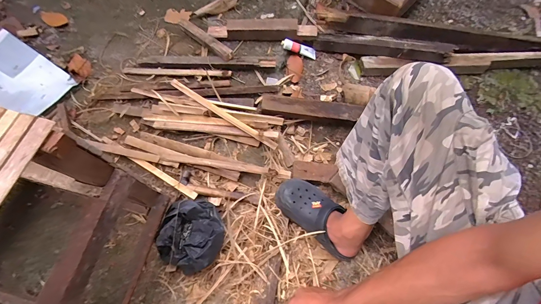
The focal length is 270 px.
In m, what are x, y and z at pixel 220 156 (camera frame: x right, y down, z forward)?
(-0.150, 0.014, 0.804)

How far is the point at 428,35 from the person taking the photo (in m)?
0.948

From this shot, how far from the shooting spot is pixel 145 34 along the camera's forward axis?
101.0cm

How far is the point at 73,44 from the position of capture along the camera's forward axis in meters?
0.993

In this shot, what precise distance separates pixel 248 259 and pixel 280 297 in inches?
5.09

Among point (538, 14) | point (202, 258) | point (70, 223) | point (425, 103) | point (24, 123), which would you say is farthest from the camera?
point (538, 14)

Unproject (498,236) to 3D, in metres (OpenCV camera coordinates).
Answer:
(0.270, 0.100, 0.315)

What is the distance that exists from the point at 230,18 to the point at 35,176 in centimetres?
81.1

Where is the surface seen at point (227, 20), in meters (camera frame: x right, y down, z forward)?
(-0.162, -0.500, 1.010)

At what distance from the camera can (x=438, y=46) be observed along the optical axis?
0.938 meters

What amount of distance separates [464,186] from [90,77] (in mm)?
1106

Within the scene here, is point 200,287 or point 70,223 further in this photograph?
point 70,223

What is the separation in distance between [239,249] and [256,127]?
0.354 metres

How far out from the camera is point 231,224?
28.48 inches

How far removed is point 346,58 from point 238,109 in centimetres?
47.4

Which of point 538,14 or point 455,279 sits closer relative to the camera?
point 455,279

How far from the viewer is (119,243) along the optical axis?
0.735 metres

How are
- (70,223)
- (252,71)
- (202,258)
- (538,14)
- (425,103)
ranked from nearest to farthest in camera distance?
(425,103) → (202,258) → (70,223) → (252,71) → (538,14)

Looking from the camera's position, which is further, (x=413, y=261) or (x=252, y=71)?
(x=252, y=71)

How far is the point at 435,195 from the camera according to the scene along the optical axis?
16.05 inches

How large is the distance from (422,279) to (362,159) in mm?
245

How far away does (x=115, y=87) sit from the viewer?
89.7 centimetres

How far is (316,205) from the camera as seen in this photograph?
0.708m
